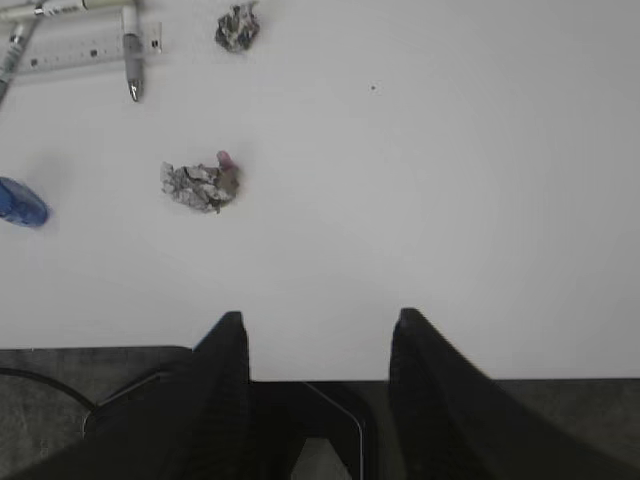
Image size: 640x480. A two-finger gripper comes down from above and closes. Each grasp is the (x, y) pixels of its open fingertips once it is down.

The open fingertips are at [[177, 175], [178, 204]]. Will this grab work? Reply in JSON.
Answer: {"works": false, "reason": "too_narrow"}

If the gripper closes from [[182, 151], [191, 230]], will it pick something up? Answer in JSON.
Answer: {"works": true}

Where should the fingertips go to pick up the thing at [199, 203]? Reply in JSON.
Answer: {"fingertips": [[145, 185], [259, 187]]}

